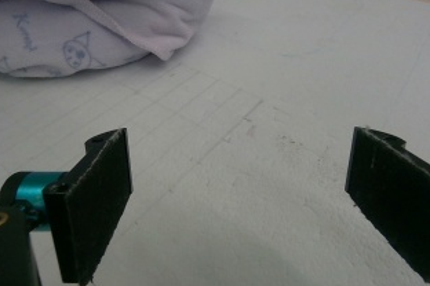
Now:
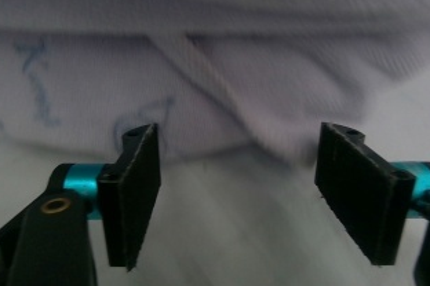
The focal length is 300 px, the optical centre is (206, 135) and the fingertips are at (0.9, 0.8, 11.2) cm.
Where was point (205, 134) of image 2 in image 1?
[109, 49]
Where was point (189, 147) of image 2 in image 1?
[103, 57]
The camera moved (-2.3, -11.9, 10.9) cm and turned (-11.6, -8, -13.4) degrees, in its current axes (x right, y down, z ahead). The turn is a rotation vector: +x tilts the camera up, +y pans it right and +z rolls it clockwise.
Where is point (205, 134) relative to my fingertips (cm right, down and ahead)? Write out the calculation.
Same point in image 1: (109, 49)
Lens distortion: small
Corrected for the turn = (109, 49) rotated by (11.6, 8, 13.4) degrees = (178, -35)
Shift in y = -35 - 134 = -169 px
Pixels from centre = -35 - 135 = -170 px
Depth = (focal length * move down - pixels from centre * move ahead) / shift = (300 * (-11.9) - (-170) * 10.9) / (-169) = (-3570 - (-1853)) / (-169) = -1717 / (-169) = 10.2 cm
Right of the camera = (x - centre x) * depth / focal length = (205 - 206) * 10.2 / 300 = 0.0 cm
Down from the camera = (y - centre y) * depth / focal length = (134 - 135) * 10.2 / 300 = 0.0 cm
Offset = (right, down, depth) - fingertips = (0.0, 0.0, 10.2) - (0.9, 0.8, 11.2) = (-0.9, -0.8, -1.0) cm
Between the fingers? maybe
